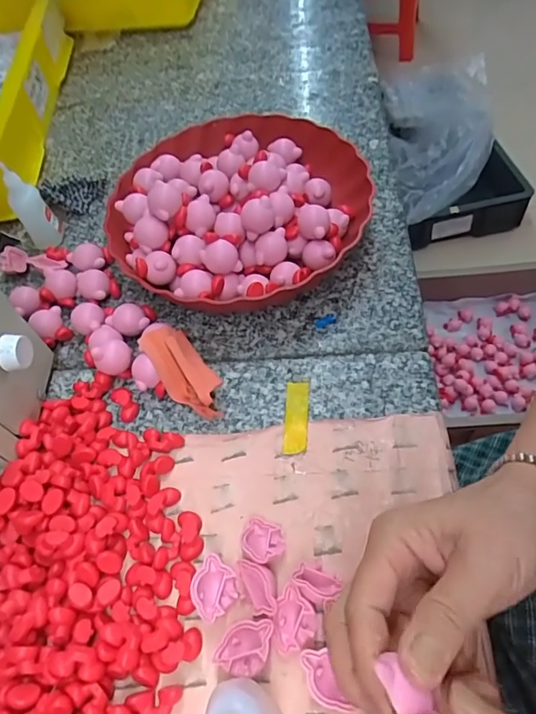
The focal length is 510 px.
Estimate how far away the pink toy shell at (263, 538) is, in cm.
32.8
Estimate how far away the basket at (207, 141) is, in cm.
47.6
